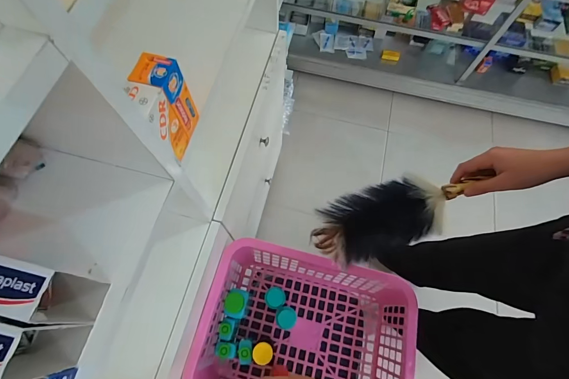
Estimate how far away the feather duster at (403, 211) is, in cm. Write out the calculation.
Endpoints: (310, 237), (495, 176)
Real size ≈ 30.1 cm
Size in the image = sqrt((495 - 310)^2 + (237 - 176)^2) = 195 px
Focal length ≈ 300 px
Distance = focal length * real size / size in the image = 300 * 30.1 / 195 = 46.3 cm
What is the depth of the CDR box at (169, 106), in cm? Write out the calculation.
Endpoints: (143, 52), (180, 161)
Real size ≈ 13.0 cm
Size in the image = sqrt((180 - 143)^2 + (161 - 52)^2) = 115 px
Distance = focal length * real size / size in the image = 300 * 13.0 / 115 = 33.9 cm
